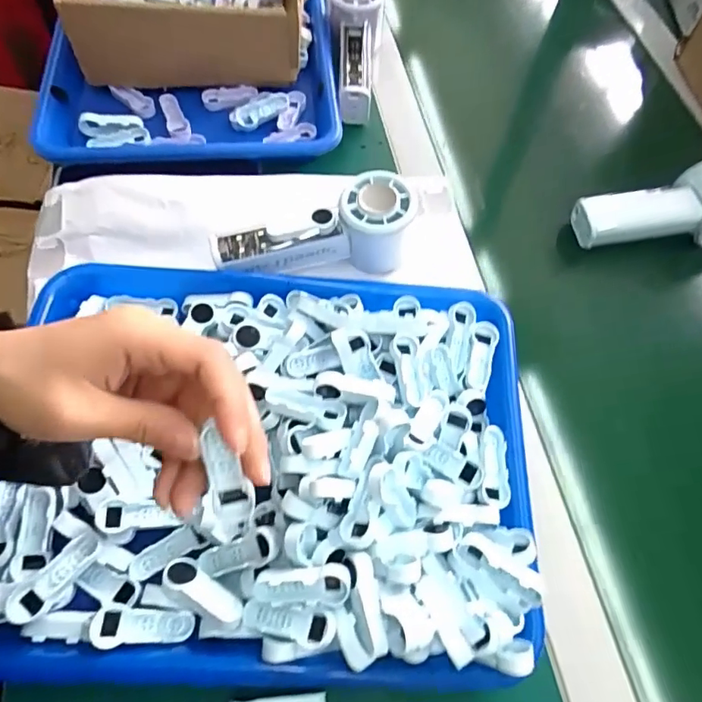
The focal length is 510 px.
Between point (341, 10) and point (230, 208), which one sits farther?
point (341, 10)

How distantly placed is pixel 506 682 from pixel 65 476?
25.5 cm

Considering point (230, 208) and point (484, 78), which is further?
point (484, 78)

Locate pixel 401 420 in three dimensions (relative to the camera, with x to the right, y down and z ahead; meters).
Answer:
(0.030, 0.040, 0.296)

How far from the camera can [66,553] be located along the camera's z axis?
29.5 cm

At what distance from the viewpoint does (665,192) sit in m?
0.418

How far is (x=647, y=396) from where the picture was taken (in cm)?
76.7

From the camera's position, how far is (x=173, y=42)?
0.442 m

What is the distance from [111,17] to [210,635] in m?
0.465

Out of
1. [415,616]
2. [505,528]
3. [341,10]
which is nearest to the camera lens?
[415,616]

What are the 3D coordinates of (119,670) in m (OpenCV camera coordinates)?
(-0.115, 0.160, 0.270)

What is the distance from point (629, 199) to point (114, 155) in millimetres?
439

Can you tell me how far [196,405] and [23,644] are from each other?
16.9 cm

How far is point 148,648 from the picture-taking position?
28.0 cm

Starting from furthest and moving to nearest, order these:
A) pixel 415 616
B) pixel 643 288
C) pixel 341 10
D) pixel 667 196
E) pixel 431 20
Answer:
pixel 431 20 → pixel 643 288 → pixel 341 10 → pixel 667 196 → pixel 415 616

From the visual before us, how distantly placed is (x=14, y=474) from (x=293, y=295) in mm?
191

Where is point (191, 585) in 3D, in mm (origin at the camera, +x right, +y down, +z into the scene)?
(-85, 126, 287)

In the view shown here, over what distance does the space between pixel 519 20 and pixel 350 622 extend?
1389mm

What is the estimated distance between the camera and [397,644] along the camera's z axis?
261mm

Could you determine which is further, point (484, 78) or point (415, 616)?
point (484, 78)

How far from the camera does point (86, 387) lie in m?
0.214

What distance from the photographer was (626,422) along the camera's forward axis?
0.781m

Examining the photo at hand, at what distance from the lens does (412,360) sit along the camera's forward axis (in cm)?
33.8
